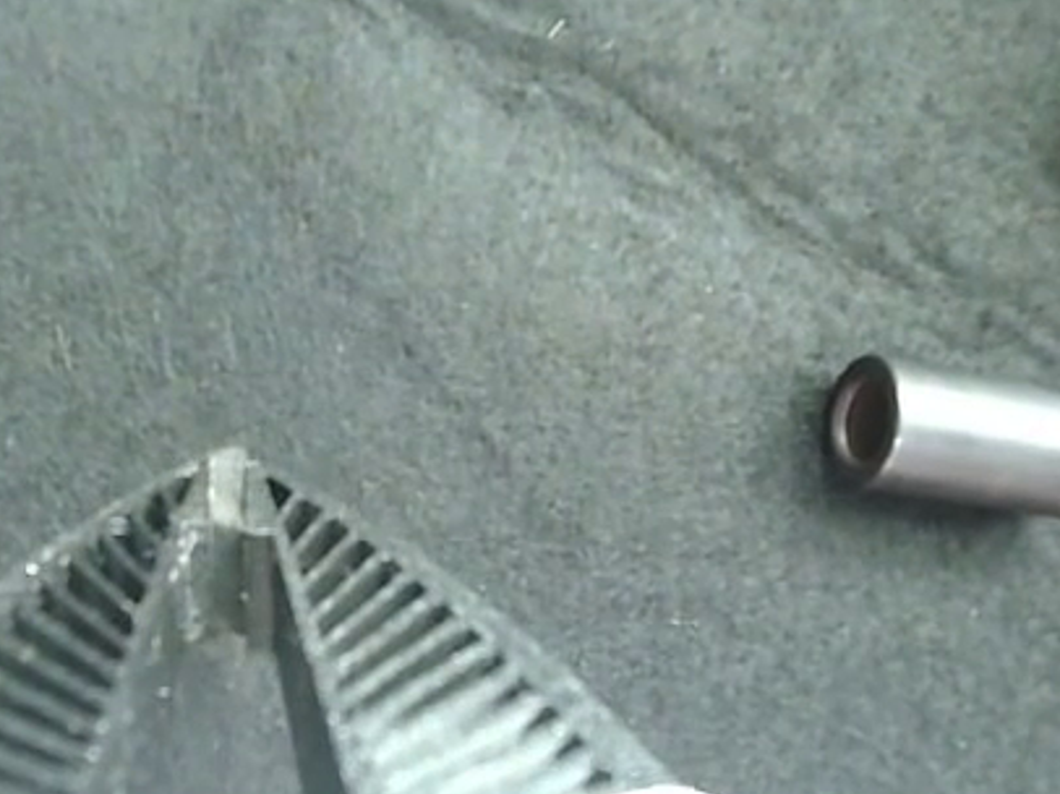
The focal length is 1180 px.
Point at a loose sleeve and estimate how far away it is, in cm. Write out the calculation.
Position in the image: (982, 440)
Endpoints: (967, 506), (992, 383)
Size in the image = √((992 − 967)² + (506 − 383)²) = 126 px
Actual size ≈ 1.6 cm
Distance = focal length × actual size / size in the image = 1180 × 1.6 / 126 = 15.0 cm
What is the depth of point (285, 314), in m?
0.15
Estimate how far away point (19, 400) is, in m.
0.15
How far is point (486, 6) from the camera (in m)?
0.16
